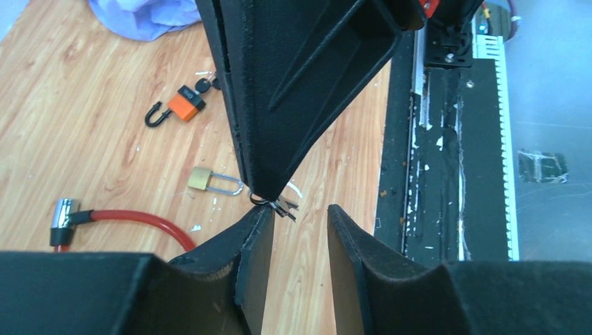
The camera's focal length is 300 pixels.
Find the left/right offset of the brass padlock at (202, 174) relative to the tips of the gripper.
5.4 inches left
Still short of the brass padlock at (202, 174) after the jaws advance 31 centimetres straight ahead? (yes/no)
No
